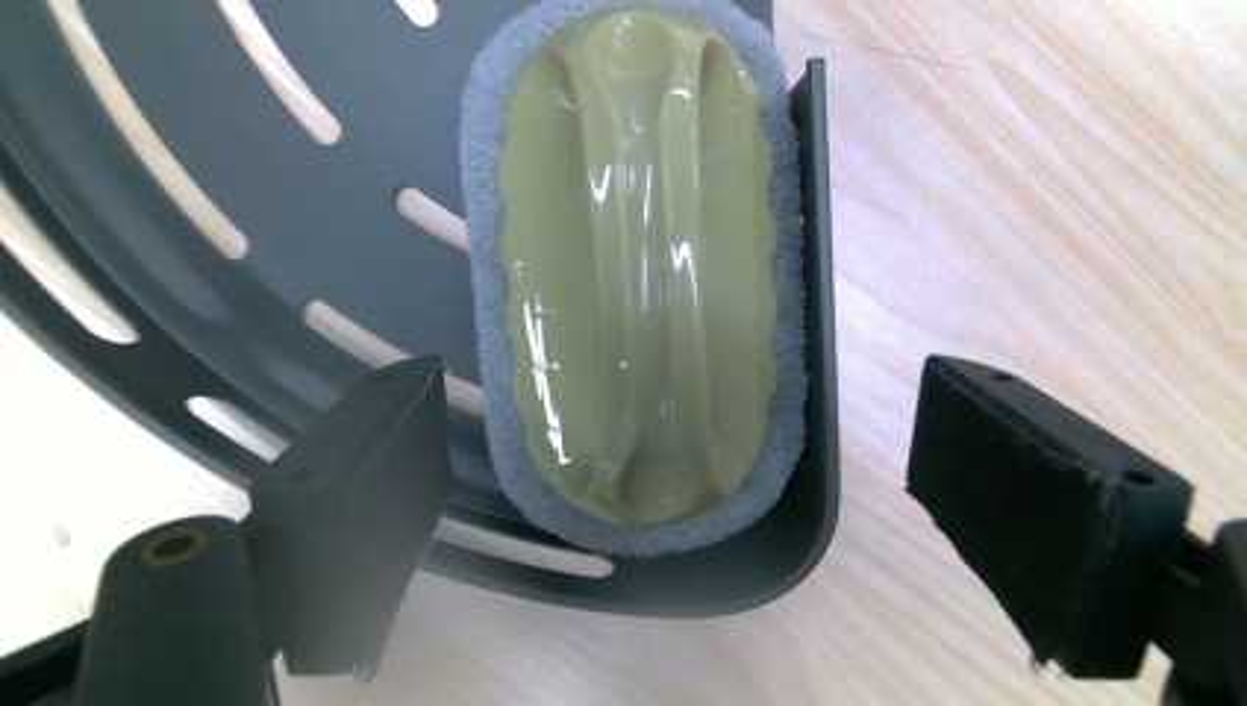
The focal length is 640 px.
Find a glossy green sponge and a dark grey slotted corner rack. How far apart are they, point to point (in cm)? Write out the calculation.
Glossy green sponge: at (630, 139), depth: about 13.2 cm
Dark grey slotted corner rack: at (230, 348), depth: about 17.4 cm
Difference across the image: about 11.7 cm
Depth difference = 17.4 - 13.2 = 4.2 cm
Distance = sqrt(difference across the image^2 + depth difference^2) = sqrt(11.7^2 + 4.2^2) = 12.4 cm
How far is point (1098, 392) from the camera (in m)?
0.184
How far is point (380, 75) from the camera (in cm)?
16.8
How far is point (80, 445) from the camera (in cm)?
17.9
